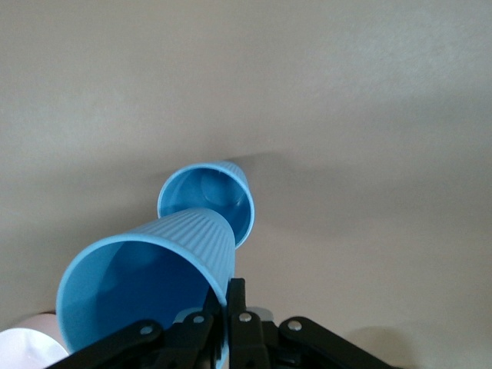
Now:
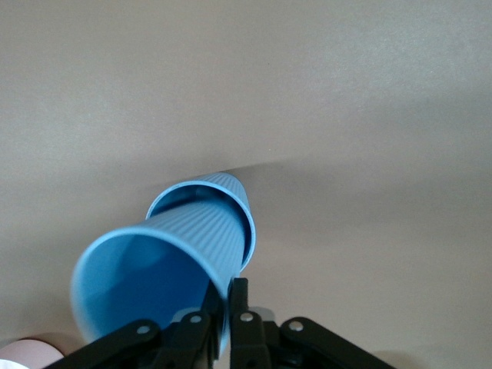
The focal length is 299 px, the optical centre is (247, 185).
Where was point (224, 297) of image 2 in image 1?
on the gripper
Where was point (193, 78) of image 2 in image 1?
[200, 74]
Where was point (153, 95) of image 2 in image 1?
[163, 90]
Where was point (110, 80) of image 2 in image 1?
[124, 76]
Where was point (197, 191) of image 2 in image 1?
[203, 178]
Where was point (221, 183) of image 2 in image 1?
[225, 169]
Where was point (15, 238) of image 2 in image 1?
[36, 221]
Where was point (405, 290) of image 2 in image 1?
[392, 270]
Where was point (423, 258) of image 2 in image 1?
[409, 241]
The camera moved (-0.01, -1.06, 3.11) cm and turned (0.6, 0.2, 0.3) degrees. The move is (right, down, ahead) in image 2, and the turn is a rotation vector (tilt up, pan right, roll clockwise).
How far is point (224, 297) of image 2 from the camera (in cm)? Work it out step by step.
Match in image 1: it moves with the camera, so can't triangulate
Depth ≈ 13.7 cm
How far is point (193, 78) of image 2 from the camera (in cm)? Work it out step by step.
Match in image 1: (200, 74)
Lens distortion: small
Without the rotation = (200, 74) rotated by (-0.6, -0.2, -0.3) degrees = (199, 78)
Disparity in x = 199 − 193 = 6 px, too small to triangulate
Depth ≈ 29.6 cm
